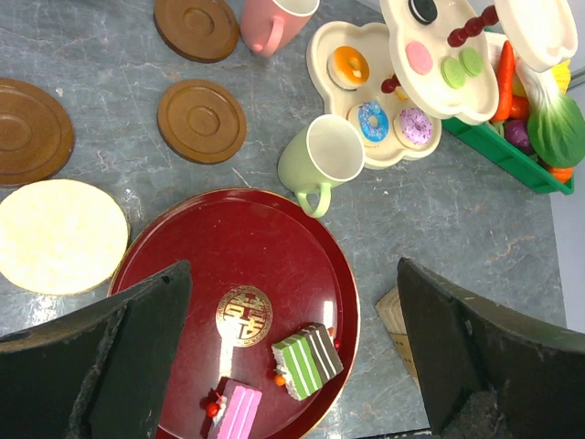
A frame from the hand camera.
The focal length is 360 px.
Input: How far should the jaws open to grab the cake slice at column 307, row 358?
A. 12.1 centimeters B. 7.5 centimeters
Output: B. 7.5 centimeters
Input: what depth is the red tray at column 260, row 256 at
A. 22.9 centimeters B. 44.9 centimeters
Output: B. 44.9 centimeters
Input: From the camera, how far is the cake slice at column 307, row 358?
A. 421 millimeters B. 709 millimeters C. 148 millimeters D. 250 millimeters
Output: A. 421 millimeters
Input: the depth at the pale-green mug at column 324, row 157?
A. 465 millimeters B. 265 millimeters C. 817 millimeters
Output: A. 465 millimeters
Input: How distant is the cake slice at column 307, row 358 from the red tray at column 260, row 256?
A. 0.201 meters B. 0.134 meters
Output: B. 0.134 meters
